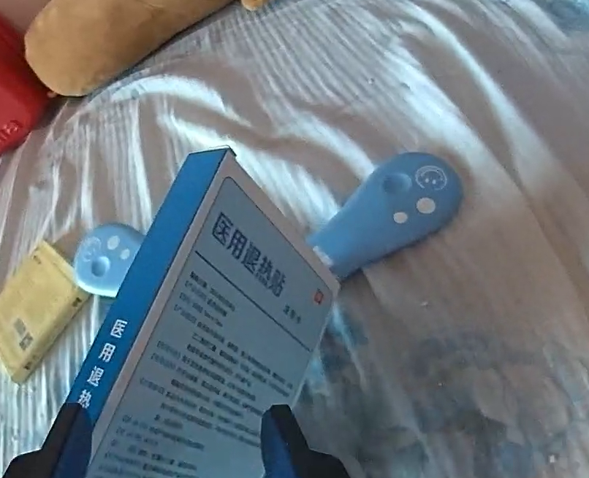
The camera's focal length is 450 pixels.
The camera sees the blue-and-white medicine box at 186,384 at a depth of 12.6 centimetres.
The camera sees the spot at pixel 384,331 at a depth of 20.5 centimetres.
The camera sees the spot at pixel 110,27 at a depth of 42.4 centimetres.
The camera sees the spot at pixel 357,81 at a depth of 32.1 centimetres.
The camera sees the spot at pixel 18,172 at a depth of 47.8 centimetres.
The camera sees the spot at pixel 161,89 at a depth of 43.3 centimetres.
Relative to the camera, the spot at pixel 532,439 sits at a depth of 15.2 centimetres.
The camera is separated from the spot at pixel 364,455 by 17.5 centimetres.
